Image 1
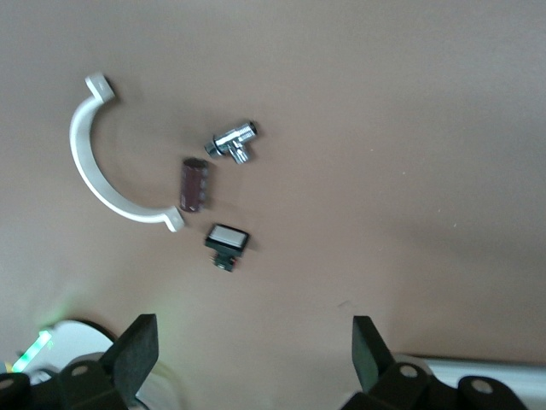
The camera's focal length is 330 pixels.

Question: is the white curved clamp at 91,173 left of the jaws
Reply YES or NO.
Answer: YES.

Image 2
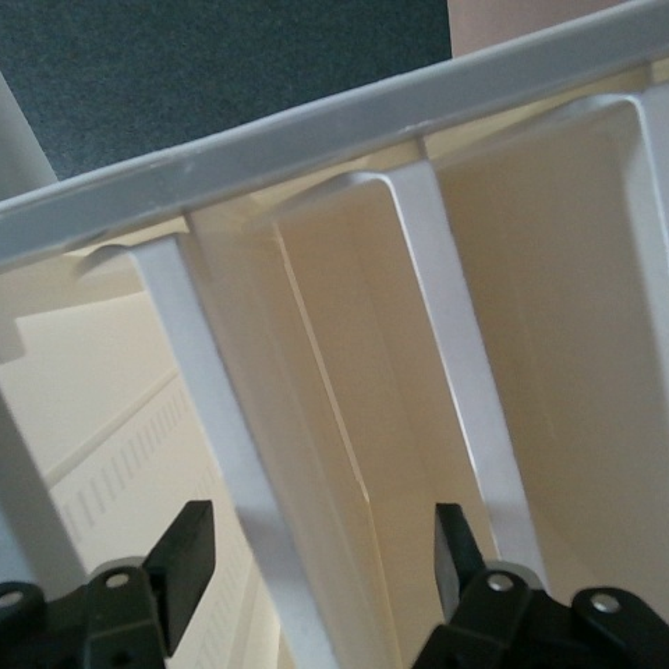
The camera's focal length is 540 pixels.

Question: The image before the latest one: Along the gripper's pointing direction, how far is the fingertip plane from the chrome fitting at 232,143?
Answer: 20.3 centimetres in the pointing direction.

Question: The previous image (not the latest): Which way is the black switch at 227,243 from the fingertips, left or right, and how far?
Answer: 4.9 centimetres to the left to line up with the black switch at 227,243.

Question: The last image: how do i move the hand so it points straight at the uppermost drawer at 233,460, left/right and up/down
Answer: The offset is 2.2 centimetres to the left and 3.3 centimetres up.

